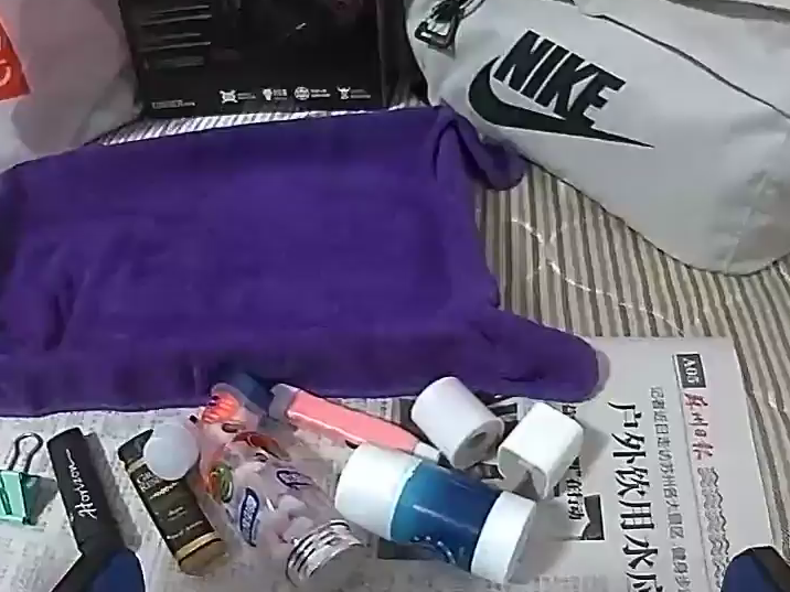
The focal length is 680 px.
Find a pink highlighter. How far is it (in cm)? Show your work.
Pixel: (332, 418)
Opposite edges: (272, 398), (439, 459)
Apparent size = √((439 − 272)² + (459 − 398)²) = 178 px
True size ≈ 8.5 cm
Depth = focal length × true size / apparent size = 680 × 8.5 / 178 = 32.5 cm
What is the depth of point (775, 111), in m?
0.295
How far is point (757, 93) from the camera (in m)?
0.297
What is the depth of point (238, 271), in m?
0.387
